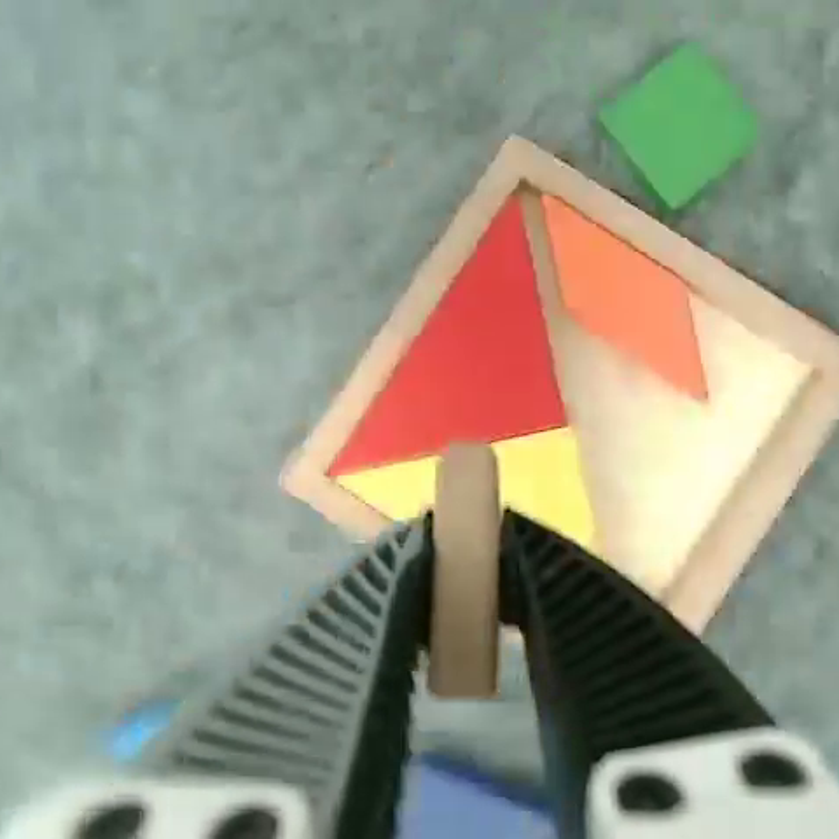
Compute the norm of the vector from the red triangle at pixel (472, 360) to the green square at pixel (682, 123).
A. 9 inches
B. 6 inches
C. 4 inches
C
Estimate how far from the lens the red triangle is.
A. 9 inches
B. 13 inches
A
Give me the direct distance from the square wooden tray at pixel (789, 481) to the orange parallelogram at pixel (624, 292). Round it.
3 inches.
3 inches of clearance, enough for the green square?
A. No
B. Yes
B
